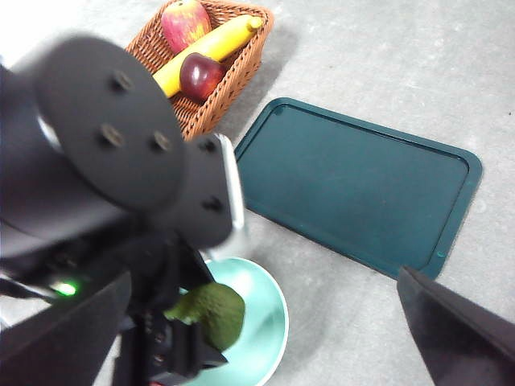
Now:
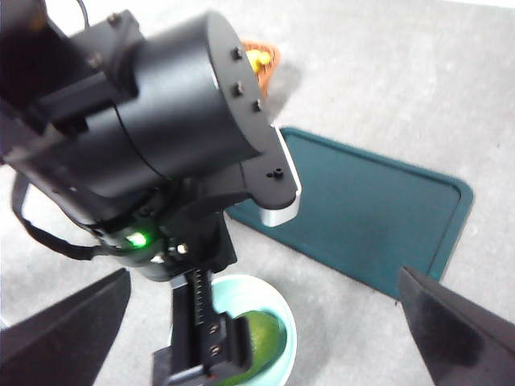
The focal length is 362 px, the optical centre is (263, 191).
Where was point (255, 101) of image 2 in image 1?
moved
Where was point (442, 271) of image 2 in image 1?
[448, 250]
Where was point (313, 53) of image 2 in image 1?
[310, 15]
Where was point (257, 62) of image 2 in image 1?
[248, 26]
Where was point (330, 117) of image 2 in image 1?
[328, 86]
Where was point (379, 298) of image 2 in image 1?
[380, 280]
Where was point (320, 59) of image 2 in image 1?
[318, 22]
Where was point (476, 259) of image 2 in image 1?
[485, 237]
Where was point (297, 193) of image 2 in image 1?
moved
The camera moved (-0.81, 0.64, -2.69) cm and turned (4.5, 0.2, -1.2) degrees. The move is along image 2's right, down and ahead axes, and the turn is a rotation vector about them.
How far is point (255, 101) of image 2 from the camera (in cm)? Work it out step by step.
Match in image 1: it moved, so can't triangulate
Depth ≈ 16.9 cm
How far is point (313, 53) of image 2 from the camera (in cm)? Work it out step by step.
Match in image 1: (310, 15)
Lens distortion: small
Without the rotation = (310, 15) rotated by (-4.5, -0.2, 1.2) degrees = (310, 50)
Disparity in x = 310 − 313 = -3 px, too small to triangulate
Depth ≈ 62.4 cm
